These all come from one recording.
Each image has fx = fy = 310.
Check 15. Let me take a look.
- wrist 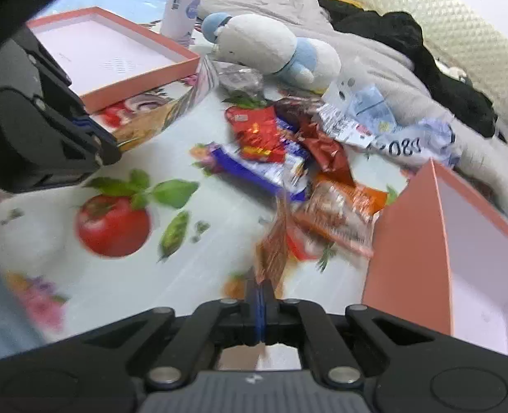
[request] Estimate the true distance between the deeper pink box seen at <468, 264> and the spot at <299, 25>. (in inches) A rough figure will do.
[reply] ~24 inches.
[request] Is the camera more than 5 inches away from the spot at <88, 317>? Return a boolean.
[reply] True
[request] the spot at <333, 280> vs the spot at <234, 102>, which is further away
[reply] The spot at <234, 102>.
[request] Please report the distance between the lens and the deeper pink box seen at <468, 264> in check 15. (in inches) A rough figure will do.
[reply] ~14 inches.
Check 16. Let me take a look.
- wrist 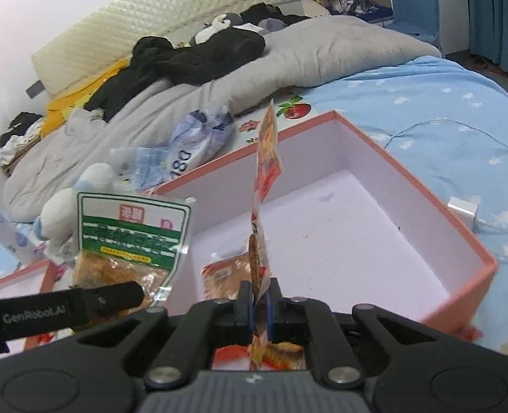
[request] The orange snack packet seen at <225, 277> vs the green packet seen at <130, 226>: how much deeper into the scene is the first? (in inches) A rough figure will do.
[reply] ~7 inches.
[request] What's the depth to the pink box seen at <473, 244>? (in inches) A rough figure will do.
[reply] ~8 inches.
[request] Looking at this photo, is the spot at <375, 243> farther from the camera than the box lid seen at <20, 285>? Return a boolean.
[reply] False
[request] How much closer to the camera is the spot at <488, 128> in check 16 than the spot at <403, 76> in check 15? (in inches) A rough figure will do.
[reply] 7 inches.
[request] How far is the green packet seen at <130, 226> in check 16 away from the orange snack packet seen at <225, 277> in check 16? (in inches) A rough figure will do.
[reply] ~8 inches.
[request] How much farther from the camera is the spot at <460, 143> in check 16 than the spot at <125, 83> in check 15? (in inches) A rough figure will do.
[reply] 5 inches.
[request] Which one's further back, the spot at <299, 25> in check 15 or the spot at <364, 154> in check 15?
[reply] The spot at <299, 25> in check 15.
